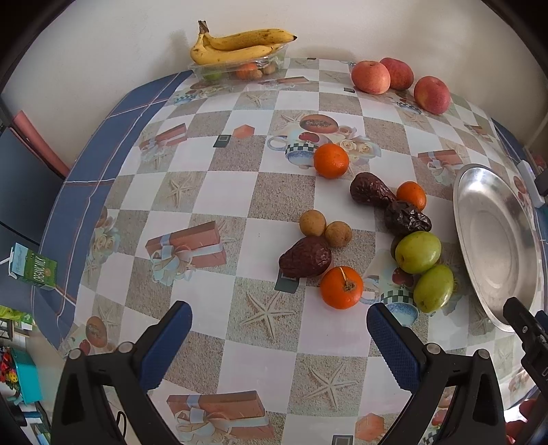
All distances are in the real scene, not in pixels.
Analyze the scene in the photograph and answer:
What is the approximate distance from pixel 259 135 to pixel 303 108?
8.6 cm

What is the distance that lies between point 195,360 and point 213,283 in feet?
0.26

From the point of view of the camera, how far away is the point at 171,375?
158 millimetres

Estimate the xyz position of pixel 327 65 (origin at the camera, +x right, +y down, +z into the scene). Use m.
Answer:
(0.110, -0.383, 0.330)

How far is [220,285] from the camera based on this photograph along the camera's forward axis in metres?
0.19

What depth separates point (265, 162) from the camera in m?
0.24

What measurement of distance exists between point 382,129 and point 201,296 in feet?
1.02

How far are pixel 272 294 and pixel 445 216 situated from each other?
224 millimetres

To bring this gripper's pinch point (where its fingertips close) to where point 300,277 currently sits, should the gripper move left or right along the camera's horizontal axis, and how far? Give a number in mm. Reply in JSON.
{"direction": "right", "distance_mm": 20}

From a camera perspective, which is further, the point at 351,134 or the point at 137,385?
the point at 351,134

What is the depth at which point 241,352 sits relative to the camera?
168 mm

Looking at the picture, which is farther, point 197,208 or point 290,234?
point 197,208

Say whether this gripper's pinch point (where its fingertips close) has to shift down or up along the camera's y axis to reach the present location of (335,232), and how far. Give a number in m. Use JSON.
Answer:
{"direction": "up", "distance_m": 0.042}

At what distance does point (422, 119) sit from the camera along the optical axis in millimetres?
248

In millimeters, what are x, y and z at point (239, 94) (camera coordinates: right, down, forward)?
(-65, -252, 294)

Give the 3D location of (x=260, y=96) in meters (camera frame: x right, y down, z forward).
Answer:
(-0.029, -0.238, 0.286)

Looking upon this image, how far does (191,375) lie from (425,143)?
0.41 meters

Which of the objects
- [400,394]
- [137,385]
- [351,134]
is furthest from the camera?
[351,134]

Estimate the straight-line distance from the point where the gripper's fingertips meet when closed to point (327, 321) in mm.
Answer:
70

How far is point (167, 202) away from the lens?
230 mm

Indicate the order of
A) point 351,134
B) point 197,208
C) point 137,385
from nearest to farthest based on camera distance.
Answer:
point 137,385 < point 197,208 < point 351,134

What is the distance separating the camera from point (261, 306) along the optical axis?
181 mm

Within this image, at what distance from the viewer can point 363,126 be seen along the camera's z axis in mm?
246

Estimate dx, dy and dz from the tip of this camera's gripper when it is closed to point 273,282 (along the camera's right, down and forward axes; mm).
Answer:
(-3, 3, 57)

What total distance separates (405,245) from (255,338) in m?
0.16

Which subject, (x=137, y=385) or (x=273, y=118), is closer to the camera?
(x=137, y=385)

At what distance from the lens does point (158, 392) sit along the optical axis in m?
0.15
